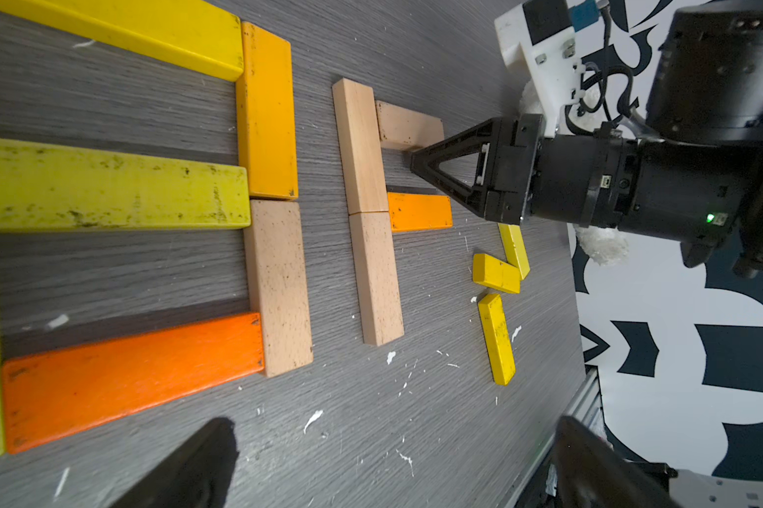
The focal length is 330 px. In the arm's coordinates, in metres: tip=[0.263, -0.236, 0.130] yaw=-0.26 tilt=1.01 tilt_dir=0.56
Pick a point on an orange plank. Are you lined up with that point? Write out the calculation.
Orange plank: at (69, 390)
Going straight down, the gripper lands at: (224, 386)
Error right in the image ≈ -0.061 m
Error up in the image ≈ 0.009 m
Image right, in the arm's axes = (cos(yaw), sin(yaw)) = (cos(-0.26), sin(-0.26)) = (0.966, -0.257)
Image up, in the arm's axes = (-sin(yaw), cos(yaw)) = (0.257, 0.966)
Move = error right * image right + error up * image up = -0.061 * (0.966, -0.257) + 0.009 * (0.257, 0.966) = (-0.057, 0.024) m
New position = tip + move = (0.263, -0.236) + (-0.057, 0.024) = (0.206, -0.212) m
Distance to move = sqrt((-0.057)^2 + 0.024^2) = 0.062 m
Lined up (within 0.02 m)? 0.062 >= 0.02, so no
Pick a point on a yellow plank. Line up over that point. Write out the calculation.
Yellow plank: at (53, 186)
Going straight down, the gripper lands at: (224, 386)
Error right in the image ≈ -0.075 m
Error up in the image ≈ 0.077 m
Image right, in the arm's axes = (cos(yaw), sin(yaw)) = (cos(-0.26), sin(-0.26)) = (0.966, -0.257)
Image up, in the arm's axes = (-sin(yaw), cos(yaw)) = (0.257, 0.966)
Move = error right * image right + error up * image up = -0.075 * (0.966, -0.257) + 0.077 * (0.257, 0.966) = (-0.053, 0.094) m
New position = tip + move = (0.263, -0.236) + (-0.053, 0.094) = (0.210, -0.142) m
Distance to move = sqrt((-0.053)^2 + 0.094^2) = 0.108 m
Lined up before moving (within 0.02 m)? 0.108 >= 0.02, so no
